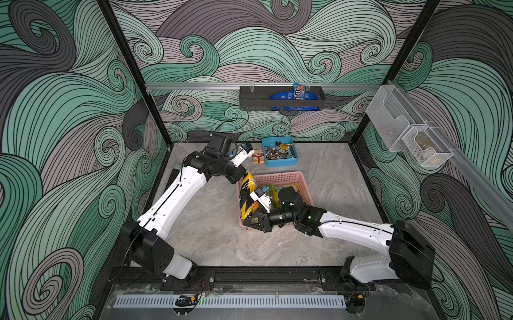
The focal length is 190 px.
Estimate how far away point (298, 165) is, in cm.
112.5
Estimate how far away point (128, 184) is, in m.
0.878
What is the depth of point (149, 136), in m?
1.057
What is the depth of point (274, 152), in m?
1.156
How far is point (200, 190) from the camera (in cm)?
101.0
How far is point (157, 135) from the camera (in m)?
1.157
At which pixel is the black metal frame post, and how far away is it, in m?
(154, 106), 1.062 m
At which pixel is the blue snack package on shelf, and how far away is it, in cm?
(299, 93), 91.5 cm
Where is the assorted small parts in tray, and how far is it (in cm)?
(280, 151), 117.4 cm
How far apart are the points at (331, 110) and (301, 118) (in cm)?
17.1
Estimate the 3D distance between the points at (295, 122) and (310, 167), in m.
0.285
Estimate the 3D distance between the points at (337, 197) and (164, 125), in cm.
106.3
